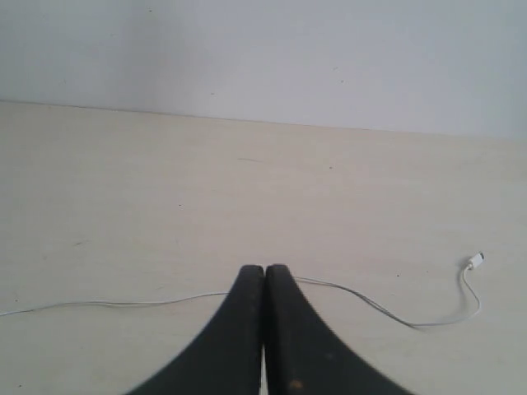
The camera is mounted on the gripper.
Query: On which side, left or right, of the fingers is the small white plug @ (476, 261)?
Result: right
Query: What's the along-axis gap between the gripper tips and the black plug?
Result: I don't see a black plug.
